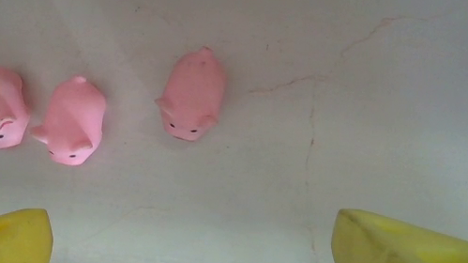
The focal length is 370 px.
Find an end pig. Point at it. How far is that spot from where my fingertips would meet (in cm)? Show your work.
Where the fingertips would meet: pixel (193, 228), depth ≈ 9.4 cm
End pig: pixel (190, 96), depth ≈ 18.2 cm
Forward = object depth - fingertip depth = 18.2 - 9.4 = 8.8 cm
Right of the fingertips ≈ 0.0 cm
Down from the fingertips ≈ -3.4 cm
Distance = √(forward² + right² + down²) = √(8.8² + 0.0² + (-3.4)²) = 9.4 cm
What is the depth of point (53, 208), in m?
0.214
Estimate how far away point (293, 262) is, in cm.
20.3
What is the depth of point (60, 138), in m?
0.187
